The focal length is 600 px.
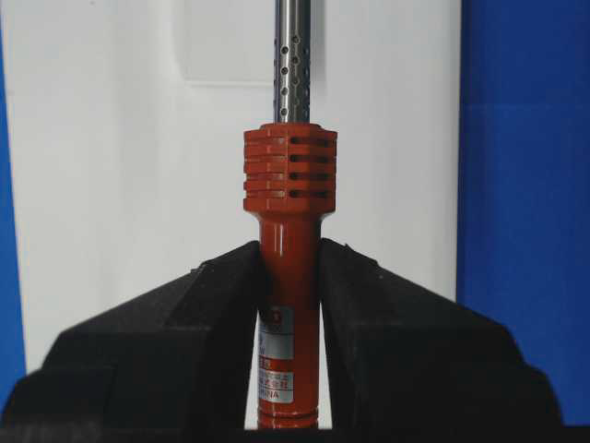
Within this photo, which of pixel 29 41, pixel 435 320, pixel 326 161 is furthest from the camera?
pixel 29 41

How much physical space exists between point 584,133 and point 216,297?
29.3 cm

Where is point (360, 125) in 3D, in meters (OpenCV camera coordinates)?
(0.036, -0.053, 0.308)

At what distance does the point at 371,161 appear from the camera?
0.311 metres

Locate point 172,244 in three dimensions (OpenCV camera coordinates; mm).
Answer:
(-60, 7, 302)

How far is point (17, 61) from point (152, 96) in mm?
64

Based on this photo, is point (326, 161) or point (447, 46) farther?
point (447, 46)

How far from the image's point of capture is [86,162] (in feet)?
0.960

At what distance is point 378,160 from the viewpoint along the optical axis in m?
0.311

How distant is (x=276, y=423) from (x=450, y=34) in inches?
9.22

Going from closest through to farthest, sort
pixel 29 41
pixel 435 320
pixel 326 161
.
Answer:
pixel 435 320, pixel 326 161, pixel 29 41

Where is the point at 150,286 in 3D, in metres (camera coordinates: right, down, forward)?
(-0.071, 0.028, 0.302)

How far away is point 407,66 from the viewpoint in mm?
308

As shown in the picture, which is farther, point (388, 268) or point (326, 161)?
point (388, 268)

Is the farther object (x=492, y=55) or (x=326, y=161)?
(x=492, y=55)

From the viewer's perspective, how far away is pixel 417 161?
314 mm

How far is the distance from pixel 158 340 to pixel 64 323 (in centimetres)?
24.3

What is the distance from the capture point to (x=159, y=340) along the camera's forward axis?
0.079 m

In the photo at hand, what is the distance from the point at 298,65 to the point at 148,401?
10.9 cm

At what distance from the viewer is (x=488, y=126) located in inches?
12.56

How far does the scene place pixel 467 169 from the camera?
321mm

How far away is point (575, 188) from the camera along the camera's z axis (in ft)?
1.083

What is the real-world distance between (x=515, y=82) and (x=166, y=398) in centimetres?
29.9
